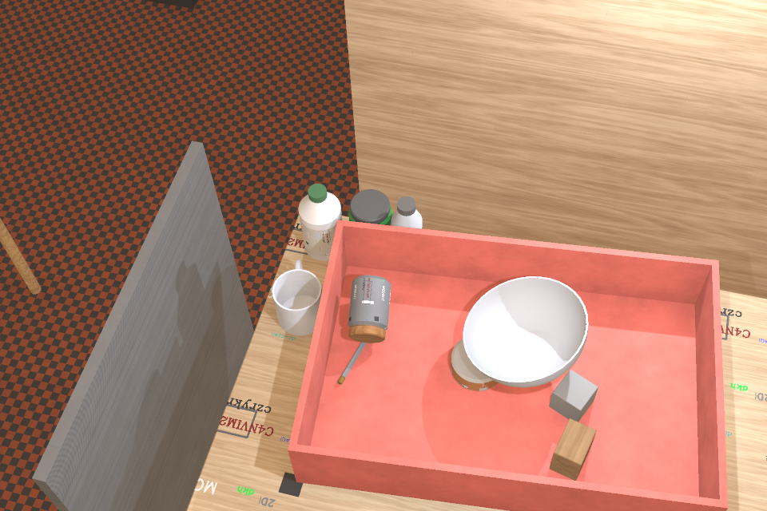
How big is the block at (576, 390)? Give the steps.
True span ≈ 6.5 cm
Opposite edges: (561, 413), (585, 378)
Apparent span = √((585 - 561)² + (413 - 378)²) = 42 px
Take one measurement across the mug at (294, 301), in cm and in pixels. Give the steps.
True span ≈ 10.8 cm
Opposite edges: (288, 332), (302, 268)
Apparent span = √((302 - 288)² + (332 - 268)²) = 66 px
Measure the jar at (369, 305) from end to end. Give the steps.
True span ≈ 10.6 cm
Opposite edges: (366, 342), (372, 275)
Apparent span = √((372 - 366)² + (342 - 275)²) = 67 px
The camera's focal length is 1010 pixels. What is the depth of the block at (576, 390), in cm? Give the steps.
Depth = focal length × true span / apparent span = 1010 × 6.5 / 42 = 156.3 cm
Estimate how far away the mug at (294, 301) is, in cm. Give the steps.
Depth = focal length × true span / apparent span = 1010 × 10.8 / 66 = 165.3 cm
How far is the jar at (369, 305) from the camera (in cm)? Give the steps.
Depth = focal length × true span / apparent span = 1010 × 10.6 / 67 = 159.8 cm
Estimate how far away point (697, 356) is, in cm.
159.4
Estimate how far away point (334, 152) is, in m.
2.907
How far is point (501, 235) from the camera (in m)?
2.323
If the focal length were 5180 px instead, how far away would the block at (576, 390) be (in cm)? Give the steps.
Depth = focal length × true span / apparent span = 5180 × 6.5 / 42 = 801.7 cm
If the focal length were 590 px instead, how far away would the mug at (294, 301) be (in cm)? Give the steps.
Depth = focal length × true span / apparent span = 590 × 10.8 / 66 = 96.5 cm
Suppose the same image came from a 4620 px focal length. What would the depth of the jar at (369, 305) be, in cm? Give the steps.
Depth = focal length × true span / apparent span = 4620 × 10.6 / 67 = 730.9 cm
